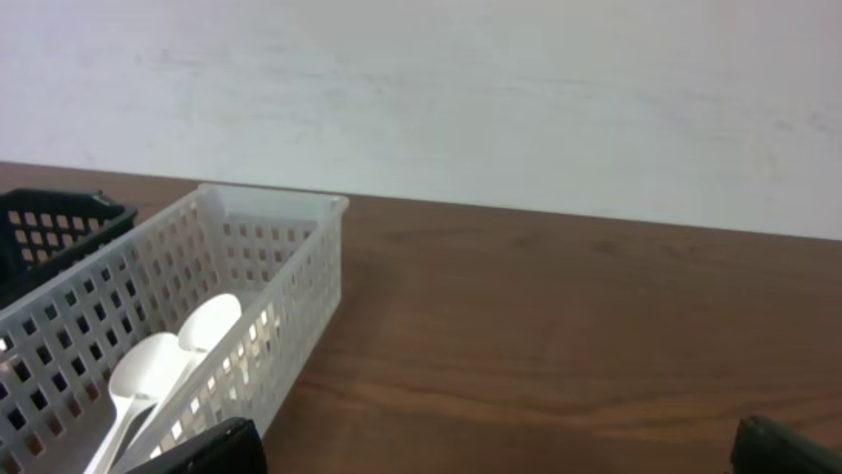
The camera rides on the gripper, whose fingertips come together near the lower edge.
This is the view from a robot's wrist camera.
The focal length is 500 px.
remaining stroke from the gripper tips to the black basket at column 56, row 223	0.28 m
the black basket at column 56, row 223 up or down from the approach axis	Down
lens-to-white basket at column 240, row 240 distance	0.40 m
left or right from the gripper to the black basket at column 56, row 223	Left
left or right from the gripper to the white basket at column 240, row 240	Left
